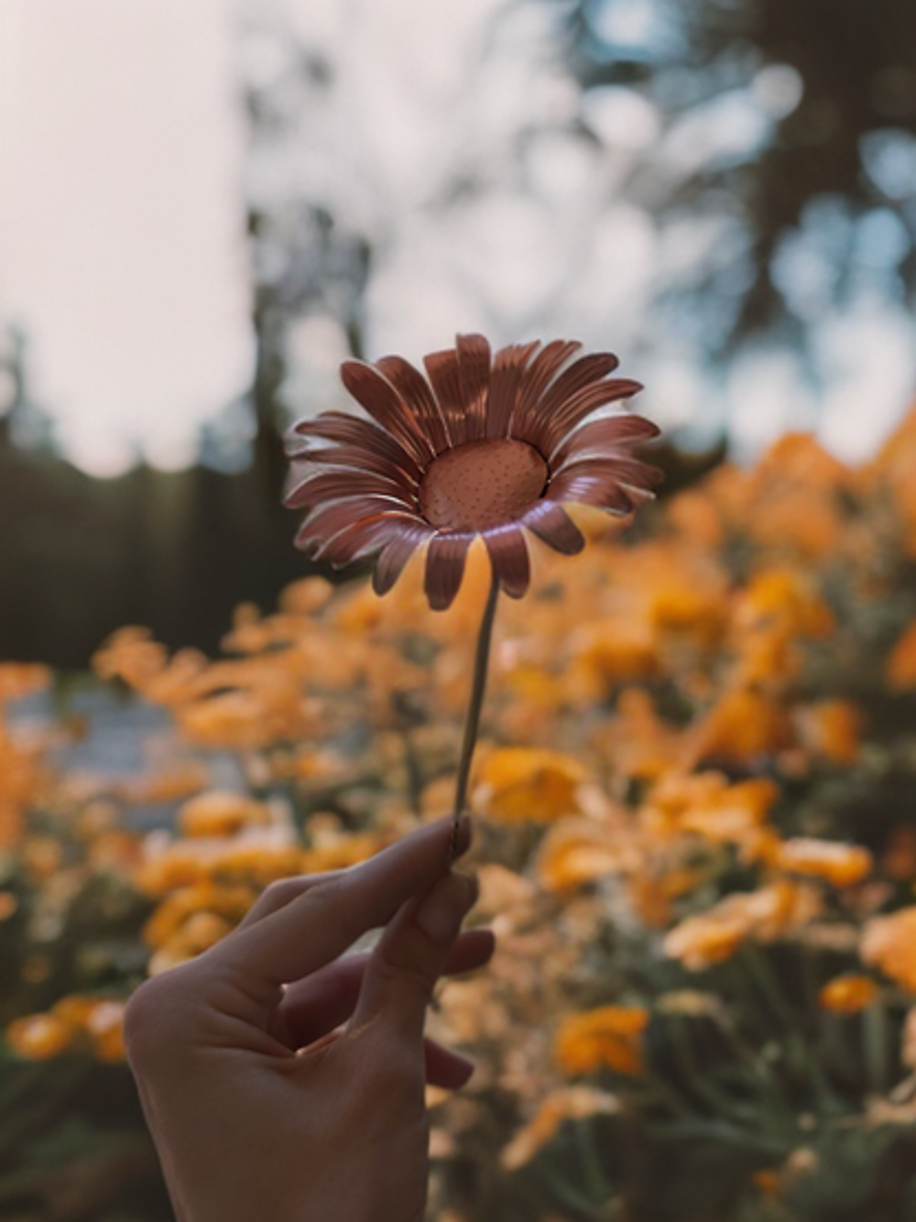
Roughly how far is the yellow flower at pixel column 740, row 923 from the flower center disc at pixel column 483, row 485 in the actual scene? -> ~20 cm
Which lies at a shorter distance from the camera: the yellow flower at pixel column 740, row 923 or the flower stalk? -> the flower stalk
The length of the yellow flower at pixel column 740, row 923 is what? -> ~5 cm
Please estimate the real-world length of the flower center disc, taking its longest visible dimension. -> ~3 cm
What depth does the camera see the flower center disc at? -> ~31 cm
